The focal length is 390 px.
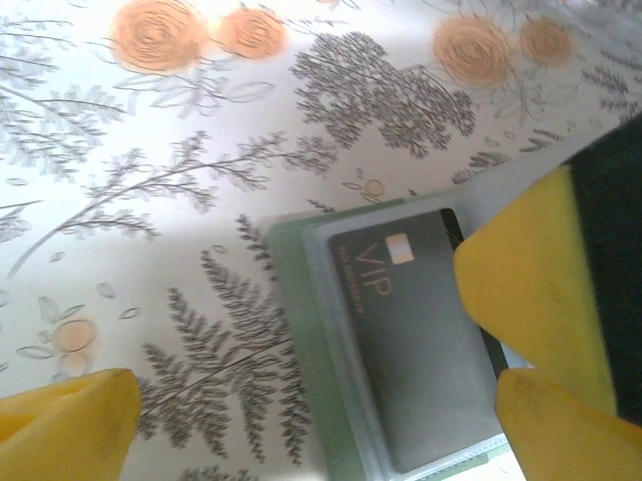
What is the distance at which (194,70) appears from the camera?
0.168 metres

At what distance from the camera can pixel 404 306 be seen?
14.4cm

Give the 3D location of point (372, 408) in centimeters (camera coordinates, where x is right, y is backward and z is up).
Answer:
(1.7, -13.5, -5.8)

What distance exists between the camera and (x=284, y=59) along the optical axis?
17.5cm

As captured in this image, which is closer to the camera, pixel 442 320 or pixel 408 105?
pixel 442 320

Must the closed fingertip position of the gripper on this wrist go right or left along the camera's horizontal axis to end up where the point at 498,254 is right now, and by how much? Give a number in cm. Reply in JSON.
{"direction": "right", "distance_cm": 2.9}

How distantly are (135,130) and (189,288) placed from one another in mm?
69

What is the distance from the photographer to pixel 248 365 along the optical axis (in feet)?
0.465

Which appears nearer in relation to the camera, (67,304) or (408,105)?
(67,304)

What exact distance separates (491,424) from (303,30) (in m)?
0.183

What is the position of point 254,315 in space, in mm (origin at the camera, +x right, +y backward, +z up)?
(-26, -146, -28)

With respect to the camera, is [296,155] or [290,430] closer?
[290,430]

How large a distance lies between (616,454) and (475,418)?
82 millimetres

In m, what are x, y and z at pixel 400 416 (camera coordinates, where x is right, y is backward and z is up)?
(0.027, -0.135, -0.061)

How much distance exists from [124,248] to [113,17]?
0.104m

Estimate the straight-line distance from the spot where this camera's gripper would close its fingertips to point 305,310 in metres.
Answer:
0.048

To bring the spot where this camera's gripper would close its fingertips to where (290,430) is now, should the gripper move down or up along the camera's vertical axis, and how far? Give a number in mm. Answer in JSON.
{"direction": "down", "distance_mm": 33}

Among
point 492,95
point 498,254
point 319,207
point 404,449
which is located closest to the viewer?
point 498,254

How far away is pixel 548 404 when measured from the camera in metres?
0.079

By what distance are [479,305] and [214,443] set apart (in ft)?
0.346

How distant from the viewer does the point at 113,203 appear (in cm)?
14.9

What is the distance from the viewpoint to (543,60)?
195mm

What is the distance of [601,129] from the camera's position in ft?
0.619

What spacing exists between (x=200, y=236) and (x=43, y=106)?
8.3 centimetres

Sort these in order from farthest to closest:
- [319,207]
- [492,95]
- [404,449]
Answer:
1. [492,95]
2. [319,207]
3. [404,449]

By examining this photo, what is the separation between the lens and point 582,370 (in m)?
0.055

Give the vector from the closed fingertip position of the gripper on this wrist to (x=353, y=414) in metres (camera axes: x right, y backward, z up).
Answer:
(0.008, -0.040, -0.025)
